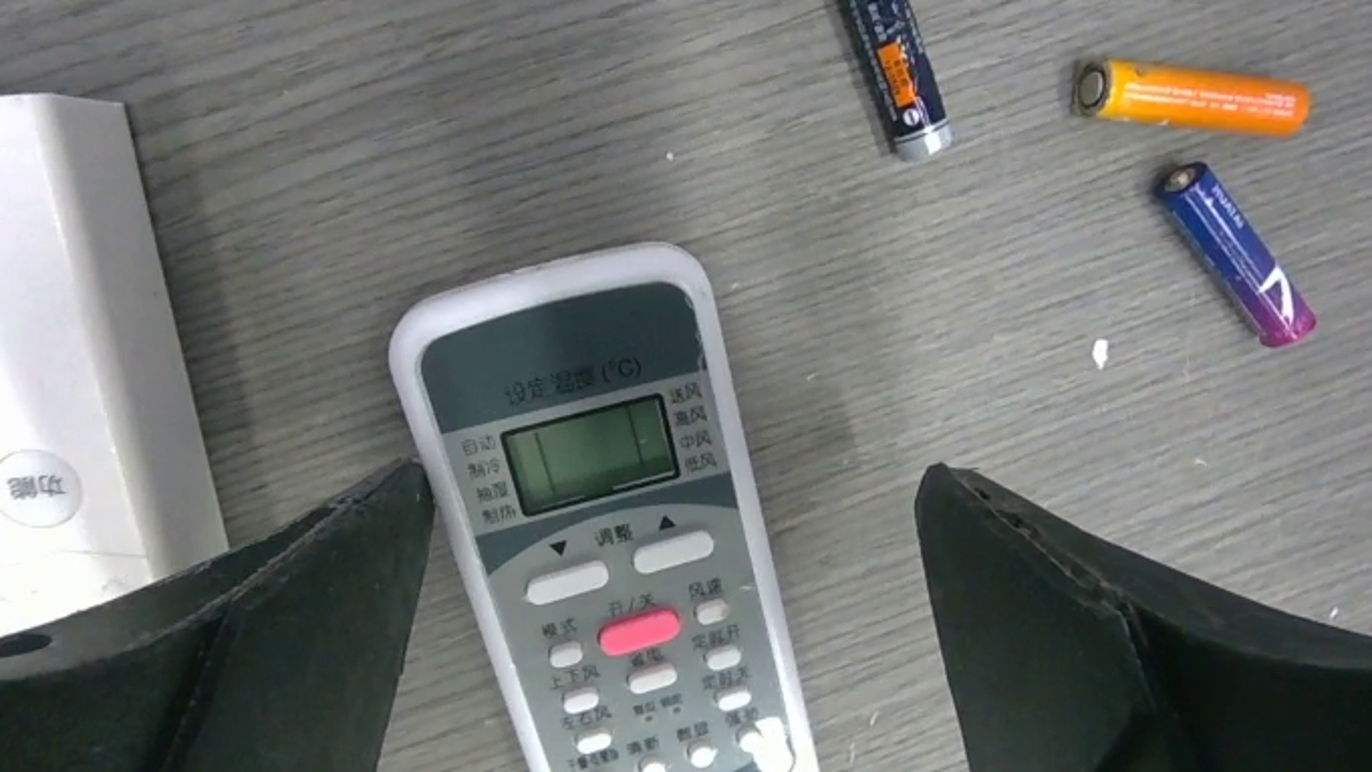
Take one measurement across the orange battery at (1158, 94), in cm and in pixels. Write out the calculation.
Real span ≈ 4.6 cm
Endpoints: (1074, 85), (1308, 112)
Apparent span = √((1308 − 1074)² + (112 − 85)²) = 236 px
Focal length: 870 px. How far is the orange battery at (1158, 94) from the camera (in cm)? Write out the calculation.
Depth = focal length × real span / apparent span = 870 × 4.6 / 236 = 17.0 cm
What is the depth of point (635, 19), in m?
0.15
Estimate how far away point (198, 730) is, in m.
0.08
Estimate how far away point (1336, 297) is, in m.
0.18
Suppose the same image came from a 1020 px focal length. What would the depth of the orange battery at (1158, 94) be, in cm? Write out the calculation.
Depth = focal length × real span / apparent span = 1020 × 4.6 / 236 = 19.9 cm
